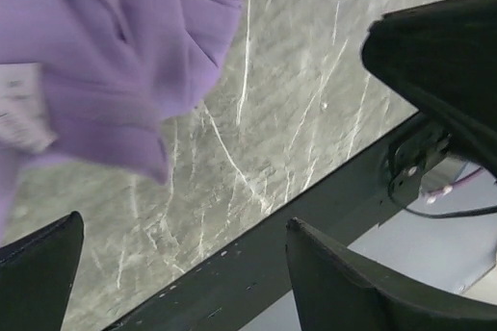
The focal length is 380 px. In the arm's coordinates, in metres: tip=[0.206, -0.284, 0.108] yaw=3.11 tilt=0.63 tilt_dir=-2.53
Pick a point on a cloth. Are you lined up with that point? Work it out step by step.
Cloth: at (136, 13)
Where the gripper would land if lowered straight down: (105, 136)
Error right in the picture ≈ 0.014 m
Error up in the picture ≈ 0.069 m
Picture right, in the arm's axes = (cos(yaw), sin(yaw)) = (cos(3.11), sin(3.11)) = (-1.000, 0.032)
Picture up, in the arm's axes = (-sin(yaw), cos(yaw)) = (-0.032, -1.000)
Move = error right × picture right + error up × picture up = 0.014 × (-1.000, 0.032) + 0.069 × (-0.032, -1.000) = (-0.016, -0.069) m
Target = tip + move = (0.206, -0.284) + (-0.016, -0.069) = (0.190, -0.353) m
Length of the move = √((-0.016)² + (-0.069)²) = 0.071 m
Lined up (within 0.02 m)? 0.071 ≥ 0.02, so no
